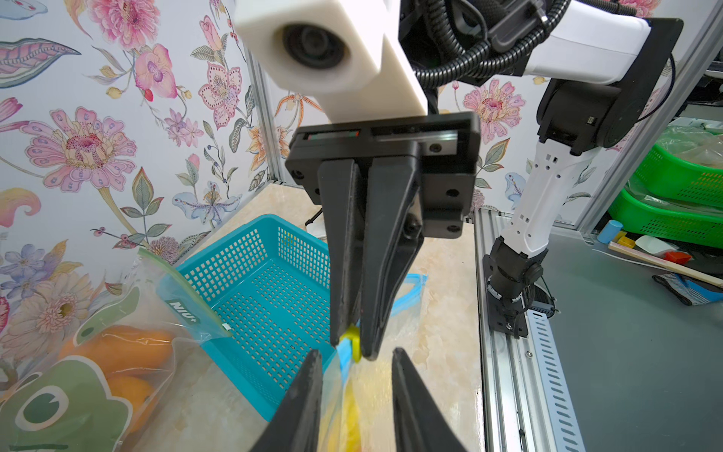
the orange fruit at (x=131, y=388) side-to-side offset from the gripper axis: left: 0.300 metres
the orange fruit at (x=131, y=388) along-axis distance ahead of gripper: 0.143 metres
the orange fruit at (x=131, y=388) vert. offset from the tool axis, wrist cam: down: 0.251 metres
